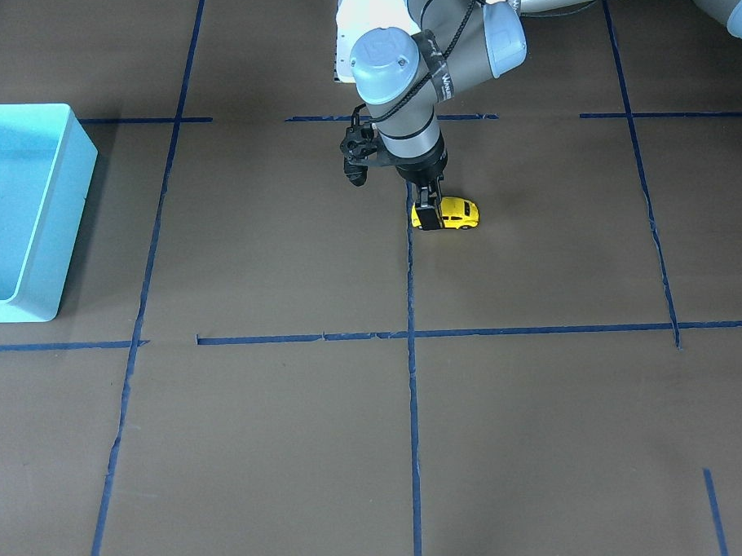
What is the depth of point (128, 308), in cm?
83.4
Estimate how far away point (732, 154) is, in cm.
99.9
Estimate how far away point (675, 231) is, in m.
0.925
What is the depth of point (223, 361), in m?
0.808
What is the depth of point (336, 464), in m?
0.754
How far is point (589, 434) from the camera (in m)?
0.787
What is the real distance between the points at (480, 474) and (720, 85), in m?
0.837
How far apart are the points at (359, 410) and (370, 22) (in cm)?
70.7
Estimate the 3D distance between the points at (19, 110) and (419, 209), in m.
0.638
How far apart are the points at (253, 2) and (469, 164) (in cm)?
54.8
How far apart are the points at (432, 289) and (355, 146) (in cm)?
24.7
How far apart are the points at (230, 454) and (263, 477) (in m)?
0.056
